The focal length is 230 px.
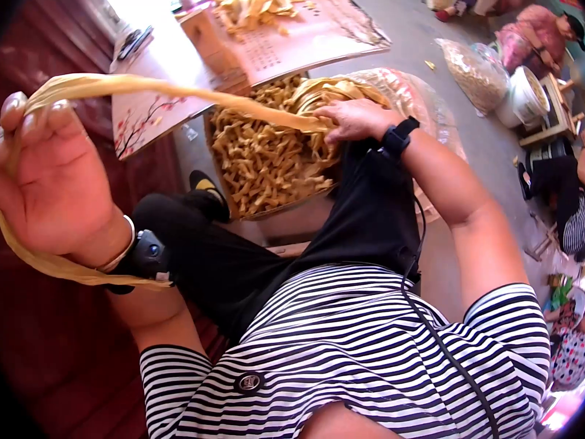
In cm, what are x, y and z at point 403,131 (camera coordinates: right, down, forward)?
(15.5, -12.0, 26.9)

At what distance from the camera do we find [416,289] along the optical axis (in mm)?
351

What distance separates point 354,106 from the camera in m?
0.33

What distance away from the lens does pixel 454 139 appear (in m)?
0.53

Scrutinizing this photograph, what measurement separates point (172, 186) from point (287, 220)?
1.508 feet

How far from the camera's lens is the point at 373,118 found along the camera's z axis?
0.30m

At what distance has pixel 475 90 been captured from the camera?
2.425 feet

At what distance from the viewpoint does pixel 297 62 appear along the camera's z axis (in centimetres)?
32.3

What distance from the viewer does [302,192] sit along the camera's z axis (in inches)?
22.47

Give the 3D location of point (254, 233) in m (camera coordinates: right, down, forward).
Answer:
(-0.136, 0.052, 0.797)

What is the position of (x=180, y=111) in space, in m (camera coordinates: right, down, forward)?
(-0.199, -0.184, 0.325)

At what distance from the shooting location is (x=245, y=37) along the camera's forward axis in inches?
12.70

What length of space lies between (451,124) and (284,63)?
0.54 m

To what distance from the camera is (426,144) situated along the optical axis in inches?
9.98

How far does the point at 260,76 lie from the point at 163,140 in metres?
0.61

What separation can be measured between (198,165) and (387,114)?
770mm
